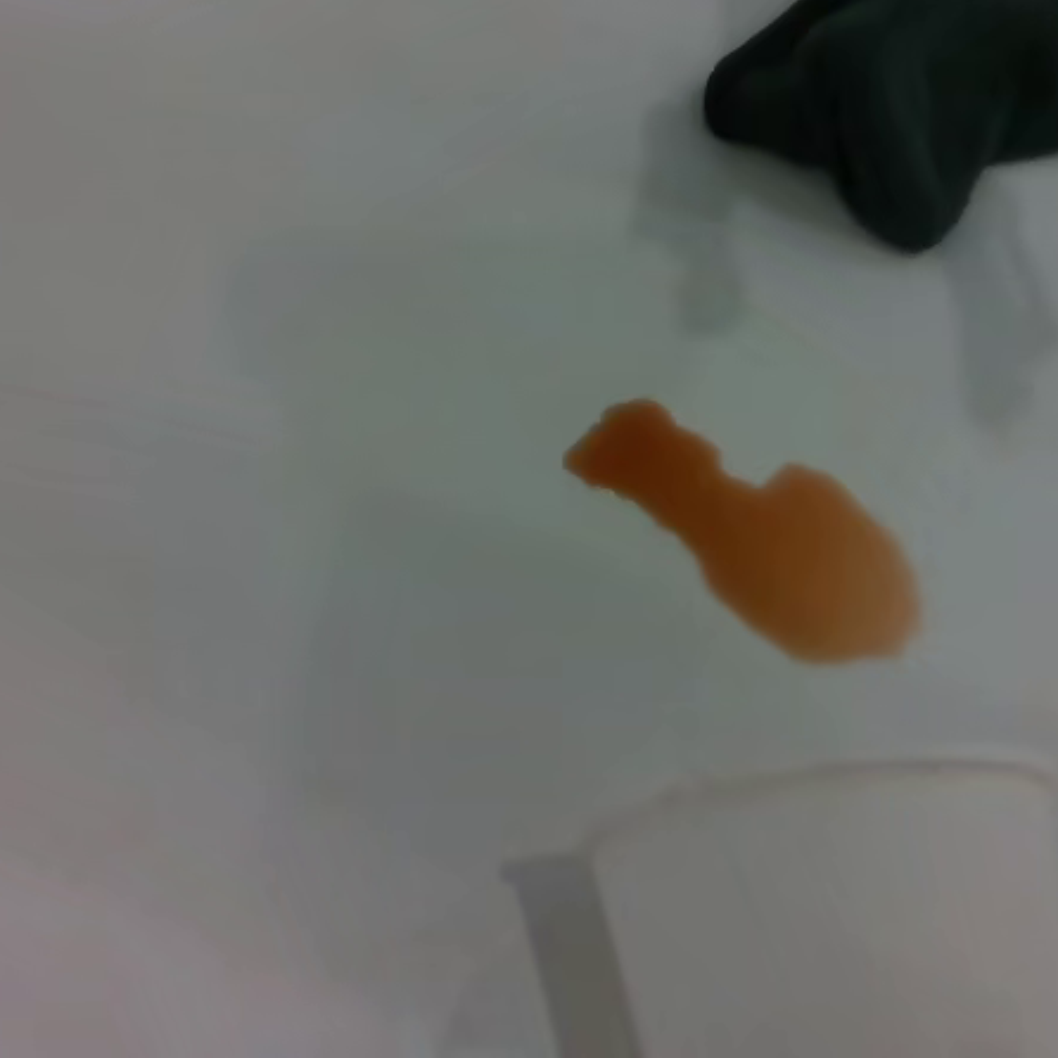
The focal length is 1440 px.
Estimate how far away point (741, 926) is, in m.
0.26
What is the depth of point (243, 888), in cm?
25.0
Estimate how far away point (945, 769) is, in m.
0.28
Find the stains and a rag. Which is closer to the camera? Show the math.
Stains: pixel (765, 542), depth ≈ 30.5 cm
Rag: pixel (942, 74), depth ≈ 35.4 cm
Depths: 30.5 < 35.4
Closer: stains
